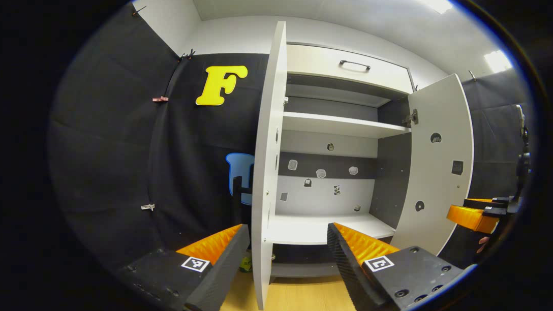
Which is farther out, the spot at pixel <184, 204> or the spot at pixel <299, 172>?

the spot at pixel <184, 204>

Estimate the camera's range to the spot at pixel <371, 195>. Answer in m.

roughly 0.273 metres

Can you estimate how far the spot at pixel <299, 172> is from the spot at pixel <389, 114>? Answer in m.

roughly 0.198 metres

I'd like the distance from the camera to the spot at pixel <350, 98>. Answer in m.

roughly 0.241 metres

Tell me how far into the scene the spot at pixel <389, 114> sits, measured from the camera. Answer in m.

roughly 0.224 metres

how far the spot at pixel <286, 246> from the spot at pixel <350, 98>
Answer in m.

roughly 0.317 metres

